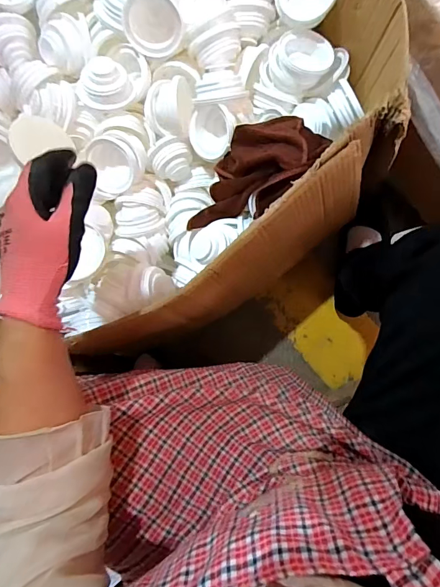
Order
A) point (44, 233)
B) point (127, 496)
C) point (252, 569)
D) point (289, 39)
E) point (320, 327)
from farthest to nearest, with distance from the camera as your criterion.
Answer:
point (320, 327) → point (289, 39) → point (127, 496) → point (44, 233) → point (252, 569)

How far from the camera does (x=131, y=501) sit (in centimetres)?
40.0

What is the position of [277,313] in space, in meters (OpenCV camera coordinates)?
(0.120, 0.042, 0.803)

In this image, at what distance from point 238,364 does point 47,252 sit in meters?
0.388

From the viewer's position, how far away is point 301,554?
0.235m

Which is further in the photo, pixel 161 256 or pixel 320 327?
pixel 320 327

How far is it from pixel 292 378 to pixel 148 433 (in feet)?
0.818

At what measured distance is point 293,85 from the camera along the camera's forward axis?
0.501 meters

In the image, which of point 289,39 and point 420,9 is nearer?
point 420,9

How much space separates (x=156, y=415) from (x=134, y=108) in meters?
0.413

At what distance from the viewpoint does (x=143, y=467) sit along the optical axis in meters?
0.413

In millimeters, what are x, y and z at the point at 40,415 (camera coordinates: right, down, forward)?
(-146, 99, 314)

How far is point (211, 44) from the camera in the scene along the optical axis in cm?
48.9

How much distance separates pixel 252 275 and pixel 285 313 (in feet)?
0.962

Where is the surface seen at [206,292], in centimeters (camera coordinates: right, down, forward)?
(-1.6, -0.1, 46.8)

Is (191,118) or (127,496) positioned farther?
(191,118)

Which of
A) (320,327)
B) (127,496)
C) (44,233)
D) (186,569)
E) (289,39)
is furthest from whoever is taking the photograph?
(320,327)

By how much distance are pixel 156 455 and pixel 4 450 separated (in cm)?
16.6

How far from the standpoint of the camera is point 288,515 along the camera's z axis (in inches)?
10.69

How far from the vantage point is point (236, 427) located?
465 millimetres

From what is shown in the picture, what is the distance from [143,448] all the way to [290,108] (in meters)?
0.480

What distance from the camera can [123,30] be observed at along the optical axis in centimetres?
47.8

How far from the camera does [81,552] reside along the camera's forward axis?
1.024 feet
